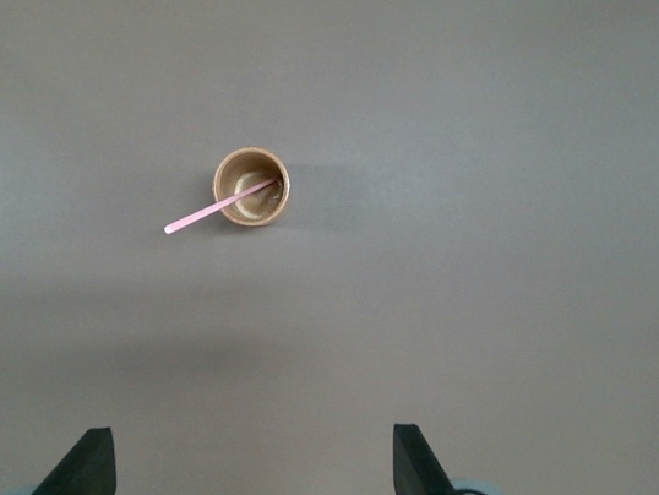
1. Which of the gripper's sides, right or left, faces away from the pink chopstick near (211, 210) from the wrist camera's view?
(1) left
(2) right
(2) right
2. If the gripper moved left, as seen from its wrist camera, would that carry it toward the pink chopstick near (211, 210)?
(1) no
(2) yes
(2) yes
